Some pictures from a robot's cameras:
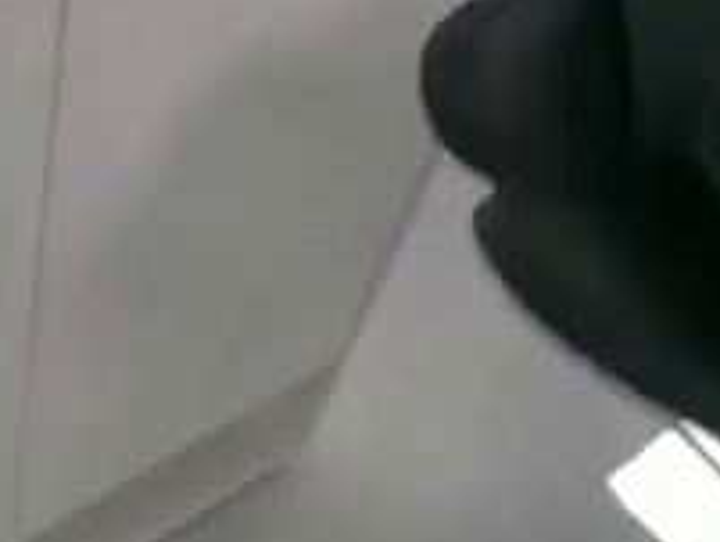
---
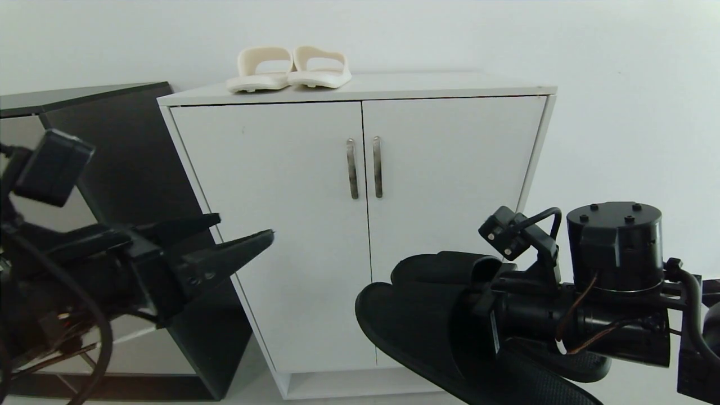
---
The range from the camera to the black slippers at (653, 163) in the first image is 12.6 inches.
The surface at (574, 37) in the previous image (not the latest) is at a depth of 13.4 inches.
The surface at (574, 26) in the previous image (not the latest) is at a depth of 13.5 inches.
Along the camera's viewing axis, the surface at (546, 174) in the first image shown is 13.0 inches out.
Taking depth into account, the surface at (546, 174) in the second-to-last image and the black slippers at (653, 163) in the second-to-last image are 1.1 inches apart.
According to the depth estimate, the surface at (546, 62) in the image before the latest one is 13.3 inches from the camera.
